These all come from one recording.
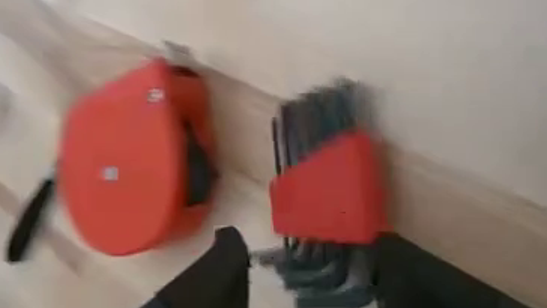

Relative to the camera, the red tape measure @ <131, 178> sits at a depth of 15.4 cm.
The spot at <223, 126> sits 16.4 cm from the camera.
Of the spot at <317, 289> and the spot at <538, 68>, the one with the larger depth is the spot at <317, 289>.
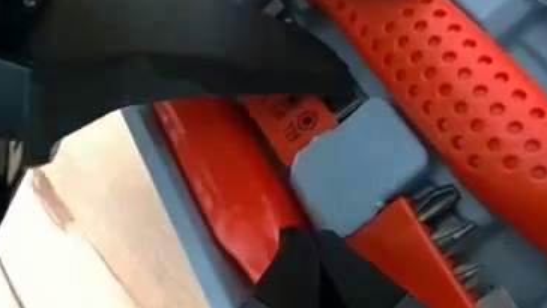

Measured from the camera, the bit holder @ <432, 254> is 10.0 cm away.
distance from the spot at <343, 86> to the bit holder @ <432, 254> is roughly 4.5 cm
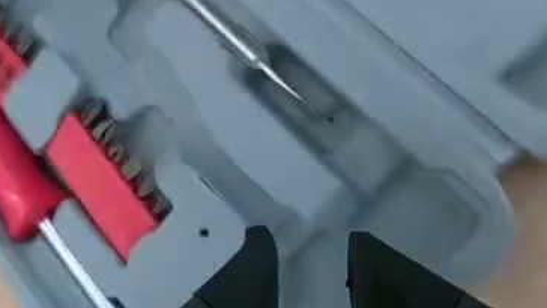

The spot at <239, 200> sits 14.2 cm from the camera.
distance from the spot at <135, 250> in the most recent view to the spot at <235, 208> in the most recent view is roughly 3.5 cm
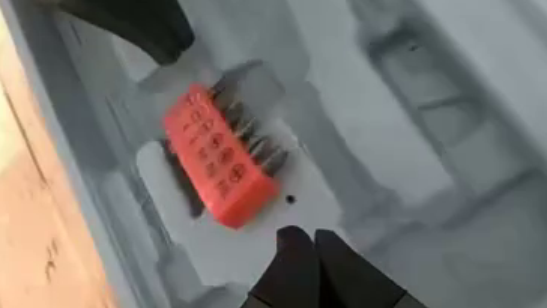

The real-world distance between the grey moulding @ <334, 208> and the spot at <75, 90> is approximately 11.2 cm.
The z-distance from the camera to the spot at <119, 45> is 18.3 cm.
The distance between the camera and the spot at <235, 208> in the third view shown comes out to 14.1 cm.
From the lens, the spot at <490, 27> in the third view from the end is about 10.8 cm away.
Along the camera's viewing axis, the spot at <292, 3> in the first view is 15.3 cm out.
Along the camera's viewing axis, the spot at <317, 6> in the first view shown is 14.9 cm out.
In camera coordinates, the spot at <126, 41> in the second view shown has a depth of 10.5 cm.
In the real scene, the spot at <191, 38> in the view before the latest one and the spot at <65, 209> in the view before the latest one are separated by 7.0 cm, point to point.
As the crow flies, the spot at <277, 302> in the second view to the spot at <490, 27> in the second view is 7.8 cm.
